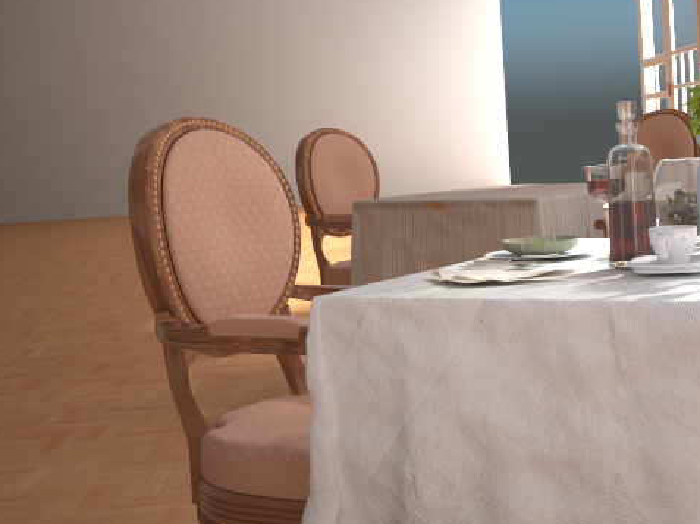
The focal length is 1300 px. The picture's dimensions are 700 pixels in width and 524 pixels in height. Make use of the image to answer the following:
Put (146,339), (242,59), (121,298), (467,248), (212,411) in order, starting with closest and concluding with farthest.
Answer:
(467,248)
(212,411)
(146,339)
(121,298)
(242,59)

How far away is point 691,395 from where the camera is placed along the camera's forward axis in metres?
1.39

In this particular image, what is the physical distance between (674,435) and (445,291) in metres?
0.36

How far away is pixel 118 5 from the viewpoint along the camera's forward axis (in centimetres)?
1889

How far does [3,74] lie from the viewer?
62.3 ft

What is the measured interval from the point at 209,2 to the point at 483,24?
3.98 m

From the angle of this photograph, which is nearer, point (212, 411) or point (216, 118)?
point (212, 411)

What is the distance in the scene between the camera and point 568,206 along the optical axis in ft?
12.6

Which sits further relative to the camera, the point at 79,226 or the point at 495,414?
the point at 79,226

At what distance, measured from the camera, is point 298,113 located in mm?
18973

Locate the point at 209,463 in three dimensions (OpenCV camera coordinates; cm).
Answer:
(-21, 30, 205)

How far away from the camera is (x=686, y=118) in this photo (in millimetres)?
4818

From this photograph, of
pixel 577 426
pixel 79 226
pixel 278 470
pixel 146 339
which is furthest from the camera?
pixel 79 226

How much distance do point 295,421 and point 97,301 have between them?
6.14 m

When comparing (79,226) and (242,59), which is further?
(242,59)

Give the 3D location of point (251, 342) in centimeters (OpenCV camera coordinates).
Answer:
(-14, 12, 194)

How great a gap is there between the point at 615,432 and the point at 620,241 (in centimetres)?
35

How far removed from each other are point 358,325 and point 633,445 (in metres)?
0.38

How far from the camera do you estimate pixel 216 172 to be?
7.38 feet

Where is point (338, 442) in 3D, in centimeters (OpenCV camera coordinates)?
(-1, 23, 167)

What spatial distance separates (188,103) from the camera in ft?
62.3

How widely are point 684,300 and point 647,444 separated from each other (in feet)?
0.54

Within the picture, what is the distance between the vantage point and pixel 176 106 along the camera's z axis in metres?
19.0
